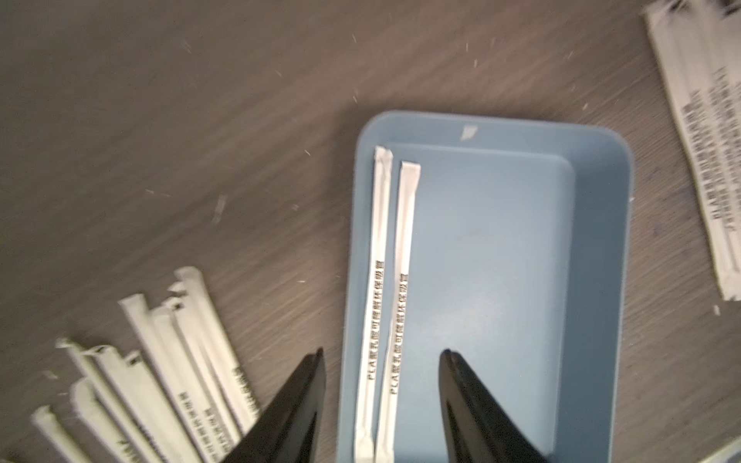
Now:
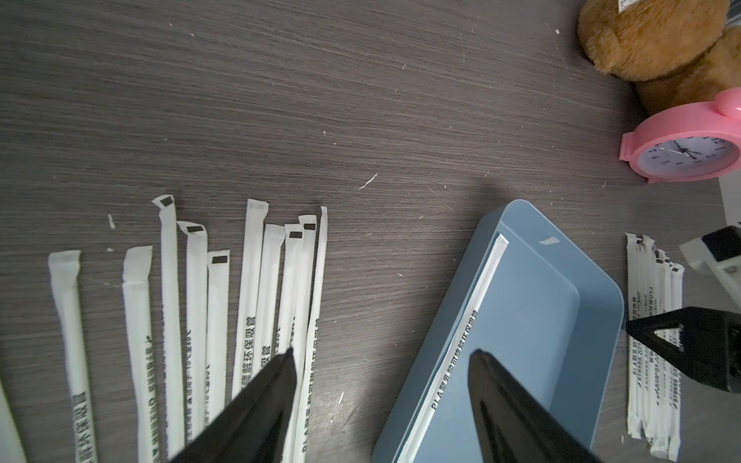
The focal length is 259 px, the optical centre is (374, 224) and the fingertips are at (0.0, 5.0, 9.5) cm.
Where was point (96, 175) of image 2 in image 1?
[21, 348]
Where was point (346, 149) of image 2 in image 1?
[180, 191]
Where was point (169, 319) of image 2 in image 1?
[125, 422]
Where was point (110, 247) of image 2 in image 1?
[62, 391]
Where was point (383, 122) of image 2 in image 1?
[200, 132]
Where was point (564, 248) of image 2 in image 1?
[495, 129]
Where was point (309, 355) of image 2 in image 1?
[242, 401]
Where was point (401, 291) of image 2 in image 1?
[311, 296]
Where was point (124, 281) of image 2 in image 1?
[81, 413]
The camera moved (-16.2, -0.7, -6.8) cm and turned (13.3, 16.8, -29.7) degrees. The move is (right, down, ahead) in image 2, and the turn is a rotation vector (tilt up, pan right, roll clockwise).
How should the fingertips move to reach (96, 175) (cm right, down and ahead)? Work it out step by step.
In image 1: (21, 348)
Lens distortion: small
Without the rotation = (21, 348) rotated by (-13.3, -16.8, 29.7) degrees = (-495, 143)
Disparity in x = -495 − 96 = -591 px
Pixels from centre = -495 − 374 = -869 px
Depth = (focal length × move right − pixels from centre × move ahead) ÷ disparity = (259 × (-16.2) − (-869) × (-6.8)) ÷ (-591) = (-4195.8 − 5909.2) ÷ (-591) = -10105 ÷ (-591) = 17.1 cm
Right of the camera ≈ -18.5 cm
Down from the camera ≈ -3.0 cm
From the fingertips = (right, down, depth) − fingertips = (-18.5, -3.0, 17.1) − (0.0, 5.0, 9.5) = (-18.5, -8.0, 7.6) cm
Between the fingers? no
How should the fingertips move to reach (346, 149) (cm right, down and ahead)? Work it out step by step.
In image 1: (180, 191)
Lens distortion: small
Without the rotation = (180, 191) rotated by (-13.3, -16.8, 29.7) degrees = (87, 111)
Disparity in x = 87 − 346 = -259 px
Pixels from centre = 87 − 374 = -287 px
Depth = (focal length × move right − pixels from centre × move ahead) ÷ disparity = (259 × (-16.2) − (-287) × (-6.8)) ÷ (-259) = (-4195.8 − 1951.6) ÷ (-259) = -6147.4 ÷ (-259) = 23.7 cm
Right of the camera ≈ -2.6 cm
Down from the camera ≈ -6.5 cm
From the fingertips = (right, down, depth) − fingertips = (-2.6, -6.5, 23.7) − (0.0, 5.0, 9.5) = (-2.6, -11.5, 14.2) cm
Between the fingers? no
